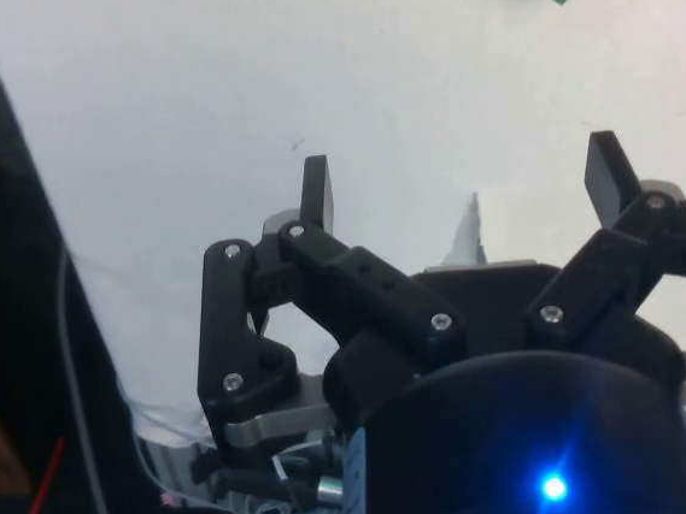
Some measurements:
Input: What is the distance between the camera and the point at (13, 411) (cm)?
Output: 121.2 centimetres
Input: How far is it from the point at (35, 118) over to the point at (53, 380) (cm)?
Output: 76.9 centimetres
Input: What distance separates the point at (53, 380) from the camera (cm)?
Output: 125.6 centimetres
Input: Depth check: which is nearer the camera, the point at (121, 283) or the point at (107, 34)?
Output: the point at (107, 34)
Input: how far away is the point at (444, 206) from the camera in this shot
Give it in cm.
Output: 63.1 centimetres
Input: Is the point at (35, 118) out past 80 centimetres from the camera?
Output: nope
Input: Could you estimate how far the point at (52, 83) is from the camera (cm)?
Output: 57.8 centimetres
